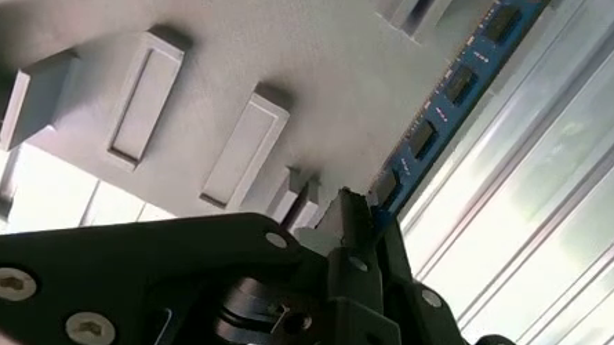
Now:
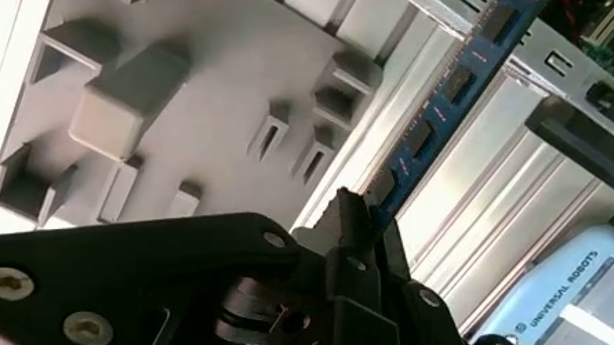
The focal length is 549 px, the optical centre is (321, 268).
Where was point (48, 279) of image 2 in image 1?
on the gripper
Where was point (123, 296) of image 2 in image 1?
on the gripper
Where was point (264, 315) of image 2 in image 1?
moved
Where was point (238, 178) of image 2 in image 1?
[357, 79]
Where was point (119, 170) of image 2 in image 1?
[150, 55]
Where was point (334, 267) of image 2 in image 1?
on the gripper
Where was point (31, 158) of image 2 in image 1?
out of view
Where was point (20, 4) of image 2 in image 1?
out of view
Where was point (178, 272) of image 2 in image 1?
on the gripper
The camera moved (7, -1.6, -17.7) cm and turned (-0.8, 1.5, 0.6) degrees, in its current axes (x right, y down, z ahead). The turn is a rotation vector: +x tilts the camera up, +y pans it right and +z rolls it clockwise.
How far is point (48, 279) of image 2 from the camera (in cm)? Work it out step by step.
Same point in image 1: it moves with the camera, so can't triangulate
Depth ≈ 8.0 cm
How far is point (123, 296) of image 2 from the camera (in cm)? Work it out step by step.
Same point in image 1: it moves with the camera, so can't triangulate
Depth ≈ 8.4 cm
